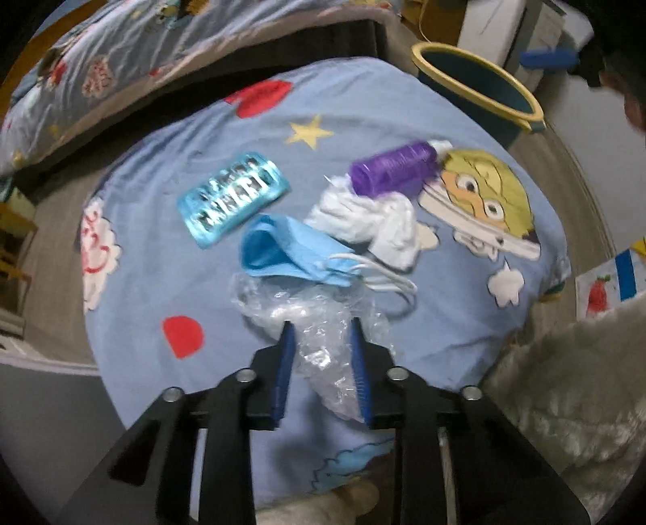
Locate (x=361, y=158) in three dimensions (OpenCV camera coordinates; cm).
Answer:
(3.7, -10.7, 22.6)

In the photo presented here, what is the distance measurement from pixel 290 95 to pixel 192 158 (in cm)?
14.7

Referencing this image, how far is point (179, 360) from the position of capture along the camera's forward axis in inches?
6.26

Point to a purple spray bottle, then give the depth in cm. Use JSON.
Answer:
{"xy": [394, 169], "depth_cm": 18.4}

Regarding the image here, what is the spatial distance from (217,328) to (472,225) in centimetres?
23.2

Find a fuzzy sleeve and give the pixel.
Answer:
(565,383)

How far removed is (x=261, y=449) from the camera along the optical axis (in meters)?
0.136

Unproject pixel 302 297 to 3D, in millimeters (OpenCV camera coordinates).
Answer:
(-13, 18, 147)

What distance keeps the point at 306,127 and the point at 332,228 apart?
0.458ft

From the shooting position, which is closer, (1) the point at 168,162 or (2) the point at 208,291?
(2) the point at 208,291

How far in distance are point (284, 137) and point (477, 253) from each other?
221 mm

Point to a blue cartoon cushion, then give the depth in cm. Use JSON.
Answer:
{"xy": [363, 101], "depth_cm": 25.7}

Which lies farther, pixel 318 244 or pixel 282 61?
pixel 282 61

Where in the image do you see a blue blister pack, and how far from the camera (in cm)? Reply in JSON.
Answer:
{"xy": [232, 198], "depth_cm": 20.5}

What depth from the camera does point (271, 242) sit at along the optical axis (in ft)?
0.505

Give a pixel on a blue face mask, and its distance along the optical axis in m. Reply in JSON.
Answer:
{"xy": [283, 250], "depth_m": 0.154}

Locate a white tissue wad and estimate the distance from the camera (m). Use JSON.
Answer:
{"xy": [363, 218], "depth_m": 0.182}

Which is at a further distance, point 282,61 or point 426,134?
point 282,61

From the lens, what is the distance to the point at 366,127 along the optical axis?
23.9 centimetres

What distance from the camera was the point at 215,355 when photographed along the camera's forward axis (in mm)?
163

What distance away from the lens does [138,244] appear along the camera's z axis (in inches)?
7.66

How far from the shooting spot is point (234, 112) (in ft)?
0.810

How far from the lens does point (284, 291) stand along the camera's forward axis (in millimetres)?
152
